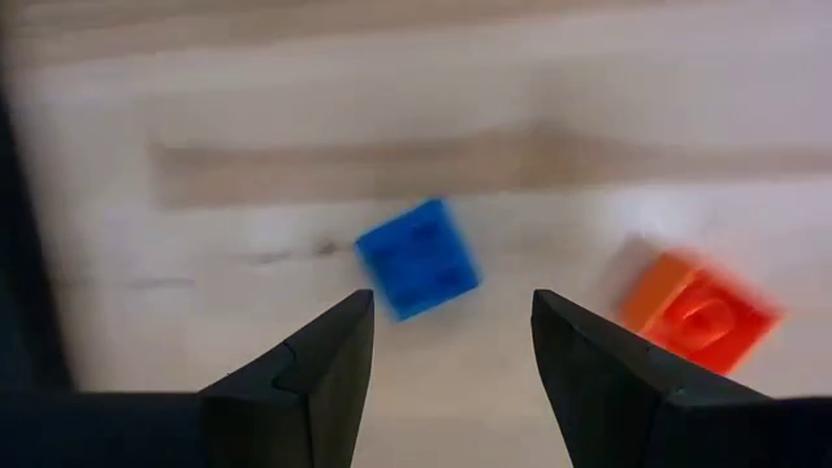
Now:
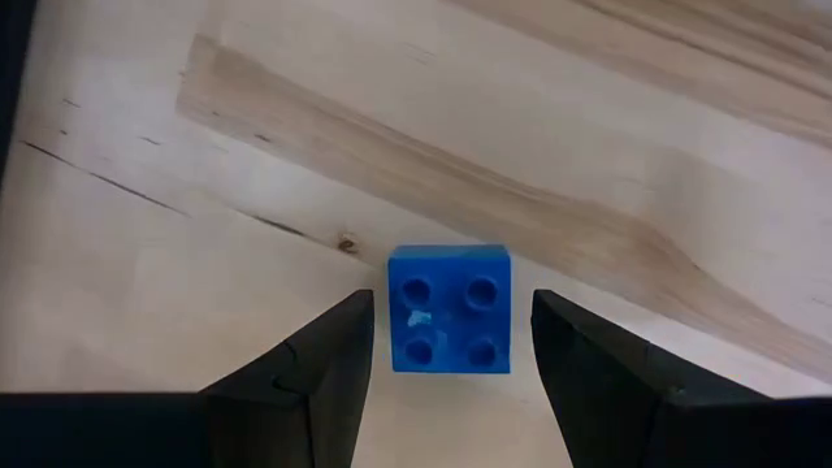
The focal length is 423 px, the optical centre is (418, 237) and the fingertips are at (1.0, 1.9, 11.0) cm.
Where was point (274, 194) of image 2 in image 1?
[261, 236]
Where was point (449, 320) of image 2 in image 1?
[417, 268]
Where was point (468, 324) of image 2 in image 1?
[428, 259]
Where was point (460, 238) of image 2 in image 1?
[405, 205]
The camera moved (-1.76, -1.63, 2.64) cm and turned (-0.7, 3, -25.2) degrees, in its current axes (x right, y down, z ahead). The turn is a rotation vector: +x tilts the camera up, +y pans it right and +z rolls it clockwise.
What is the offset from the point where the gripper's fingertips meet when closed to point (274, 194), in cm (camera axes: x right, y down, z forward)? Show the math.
In image 1: (261, 236)
Lens distortion: small
With the camera's turn undone = (261, 236) rotated by (0.7, -3, 25.2) degrees = (253, 158)
Parallax in y = 158 - 194 = -36 px
Pixels from centre = 158 - 237 = -79 px
Depth = (focal length * move down - pixels from centre * move ahead) / parallax = (423 * (-1.63) - (-79) * 2.64) / (-36) = (-689.49 - (-208.56)) / (-36) = -480.93 / (-36) = 13.4 cm
Right of the camera = (x - centre x) * depth / focal length = (274 - 418) * 13.4 / 423 = -4.6 cm
Down from the camera = (y - centre y) * depth / focal length = (194 - 237) * 13.4 / 423 = -1.4 cm
Offset = (right, down, depth) - fingertips = (-4.6, -1.4, 13.4) - (1.0, 1.9, 11.0) = (-5.6, -3.3, 2.4) cm
Between the fingers? no
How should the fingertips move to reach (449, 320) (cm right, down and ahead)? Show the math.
In image 1: (417, 268)
Lens distortion: small
With the camera's turn undone = (417, 268) rotated by (0.7, -3, 25.2) degrees = (384, 255)
Parallax in x = 384 - 449 = -65 px
Pixels from centre = 384 - 418 = -34 px
Depth = (focal length * move right - pixels from centre * move ahead) / parallax = (423 * (-1.76) - (-34) * 2.64) / (-65) = (-744.48 - (-89.76)) / (-65) = -654.72 / (-65) = 10.1 cm
Right of the camera = (x - centre x) * depth / focal length = (449 - 418) * 10.1 / 423 = 0.7 cm
Down from the camera = (y - centre y) * depth / focal length = (320 - 237) * 10.1 / 423 = 2.0 cm
Offset = (right, down, depth) - fingertips = (0.7, 2.0, 10.1) - (1.0, 1.9, 11.0) = (-0.3, 0.1, -0.9) cm
Between the fingers? yes
